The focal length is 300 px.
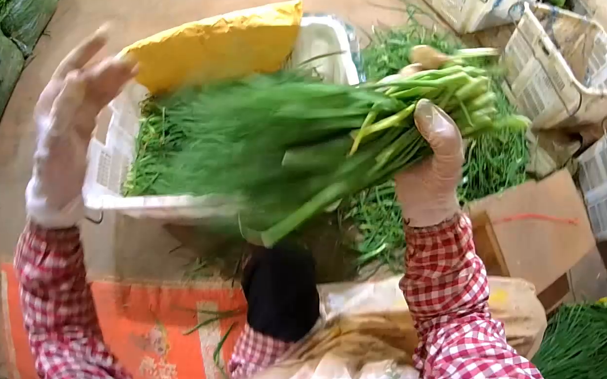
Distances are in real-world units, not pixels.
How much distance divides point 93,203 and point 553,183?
119.6cm

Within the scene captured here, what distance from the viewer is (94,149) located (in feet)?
2.113

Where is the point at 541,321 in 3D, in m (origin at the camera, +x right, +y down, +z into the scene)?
(0.398, 0.248, 0.365)

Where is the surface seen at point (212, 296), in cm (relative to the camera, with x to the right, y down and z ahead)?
(-27.3, 32.1, 83.2)

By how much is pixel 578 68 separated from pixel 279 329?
5.809 feet

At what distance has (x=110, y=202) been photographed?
55.4 cm

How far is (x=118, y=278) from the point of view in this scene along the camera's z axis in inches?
32.38

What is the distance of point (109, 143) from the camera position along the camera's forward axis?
68.9 cm

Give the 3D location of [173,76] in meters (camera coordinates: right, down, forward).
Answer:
(-0.405, -0.329, 0.814)

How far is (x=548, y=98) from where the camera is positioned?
31.93 inches

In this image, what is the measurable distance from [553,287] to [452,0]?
4.172 feet

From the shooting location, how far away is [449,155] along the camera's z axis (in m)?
0.193

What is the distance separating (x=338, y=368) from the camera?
0.281m

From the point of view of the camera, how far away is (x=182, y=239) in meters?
0.885

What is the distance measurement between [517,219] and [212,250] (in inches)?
32.72

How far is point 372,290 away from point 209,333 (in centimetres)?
51.0

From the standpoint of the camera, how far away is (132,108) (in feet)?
2.641

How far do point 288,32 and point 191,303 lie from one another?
0.822 meters
